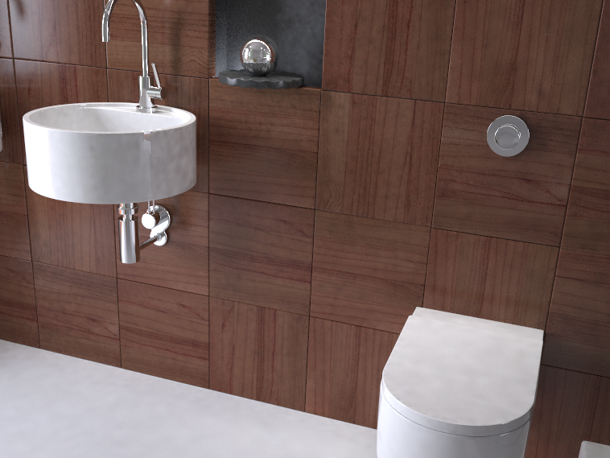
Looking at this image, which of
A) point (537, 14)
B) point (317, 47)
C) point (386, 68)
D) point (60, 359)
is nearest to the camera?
point (537, 14)

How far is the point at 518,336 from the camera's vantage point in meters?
1.70

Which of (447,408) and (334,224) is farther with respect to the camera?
(334,224)

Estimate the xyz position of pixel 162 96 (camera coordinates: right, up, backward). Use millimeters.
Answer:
(-378, 351, -1915)

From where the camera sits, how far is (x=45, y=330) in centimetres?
238

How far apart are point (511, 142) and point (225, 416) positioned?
113 centimetres

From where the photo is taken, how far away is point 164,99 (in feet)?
6.48

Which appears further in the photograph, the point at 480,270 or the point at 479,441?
the point at 480,270

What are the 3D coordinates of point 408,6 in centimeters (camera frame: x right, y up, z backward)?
(24, 52, -168)

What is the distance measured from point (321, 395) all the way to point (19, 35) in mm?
1355

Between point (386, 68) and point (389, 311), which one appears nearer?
point (386, 68)

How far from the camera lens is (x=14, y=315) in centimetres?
241

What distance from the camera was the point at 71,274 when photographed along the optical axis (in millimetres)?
2274

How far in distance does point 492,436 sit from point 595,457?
581 millimetres

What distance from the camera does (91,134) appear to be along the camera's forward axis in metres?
1.61

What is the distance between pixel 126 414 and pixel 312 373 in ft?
1.81

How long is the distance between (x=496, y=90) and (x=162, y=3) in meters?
0.90

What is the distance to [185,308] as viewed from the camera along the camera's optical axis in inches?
85.0

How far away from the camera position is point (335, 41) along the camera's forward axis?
1.76m

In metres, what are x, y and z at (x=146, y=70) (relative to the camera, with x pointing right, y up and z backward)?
(-0.42, 0.42, -1.91)

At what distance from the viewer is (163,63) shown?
1.94m

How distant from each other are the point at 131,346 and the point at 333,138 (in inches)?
38.4

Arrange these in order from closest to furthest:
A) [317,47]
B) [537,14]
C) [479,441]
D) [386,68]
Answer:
[479,441]
[537,14]
[386,68]
[317,47]
